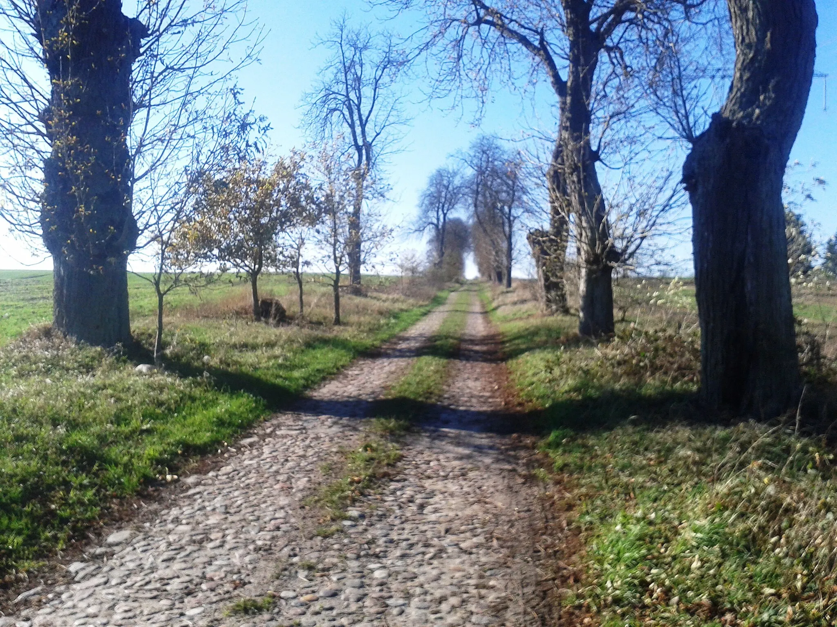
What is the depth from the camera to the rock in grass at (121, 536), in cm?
538.3
